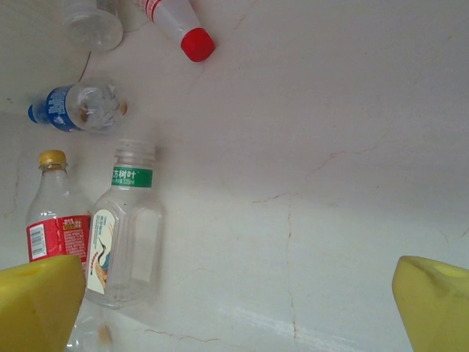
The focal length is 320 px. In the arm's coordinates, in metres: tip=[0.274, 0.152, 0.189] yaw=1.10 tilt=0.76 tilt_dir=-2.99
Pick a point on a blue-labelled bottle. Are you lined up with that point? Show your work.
Blue-labelled bottle: pixel (90, 106)
Where the gripper would land if lowered straight down: (347, 228)
Error right in the picture ≈ -0.258 m
Error up in the picture ≈ 0.122 m
Picture right, in the arm's axes = (cos(yaw), sin(yaw)) = (cos(1.10), sin(1.10)) = (0.454, 0.891)
Picture up, in the arm's axes = (-sin(yaw), cos(yaw)) = (-0.891, 0.454)
Move = error right · picture right + error up · picture up = -0.258 · (0.454, 0.891) + 0.122 · (-0.891, 0.454) = (-0.226, -0.174) m
New position = tip + move = (0.274, 0.152) + (-0.226, -0.174) = (0.048, -0.022) m
Distance to move = √((-0.226)² + (-0.174)²) = 0.285 m
Lined up (within 0.02 m)? 0.285 ≥ 0.02, so no
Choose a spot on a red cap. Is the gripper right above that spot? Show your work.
Red cap: pixel (197, 44)
Where the gripper would land if lowered straight down: (347, 228)
Error right in the picture ≈ -0.129 m
Error up in the picture ≈ 0.172 m
Picture right, in the arm's axes = (cos(yaw), sin(yaw)) = (cos(1.10), sin(1.10)) = (0.454, 0.891)
Picture up, in the arm's axes = (-sin(yaw), cos(yaw)) = (-0.891, 0.454)
Move = error right · picture right + error up · picture up = -0.129 · (0.454, 0.891) + 0.172 · (-0.891, 0.454) = (-0.212, -0.037) m
New position = tip + move = (0.274, 0.152) + (-0.212, -0.037) = (0.062, 0.115) m
Distance to move = √((-0.212)² + (-0.037)²) = 0.215 m
Lined up (within 0.02 m)? 0.215 ≥ 0.02, so no
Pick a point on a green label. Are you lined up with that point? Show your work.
Green label: pixel (128, 177)
Where the gripper would land if lowered straight down: (347, 228)
Error right in the picture ≈ -0.197 m
Error up in the picture ≈ 0.042 m
Picture right, in the arm's axes = (cos(yaw), sin(yaw)) = (cos(1.10), sin(1.10)) = (0.454, 0.891)
Picture up, in the arm's axes = (-sin(yaw), cos(yaw)) = (-0.891, 0.454)
Move = error right · picture right + error up · picture up = -0.197 · (0.454, 0.891) + 0.042 · (-0.891, 0.454) = (-0.127, -0.156) m
New position = tip + move = (0.274, 0.152) + (-0.127, -0.156) = (0.147, -0.004) m
Distance to move = √((-0.127)² + (-0.156)²) = 0.201 m
Lined up (within 0.02 m)? 0.201 ≥ 0.02, so no
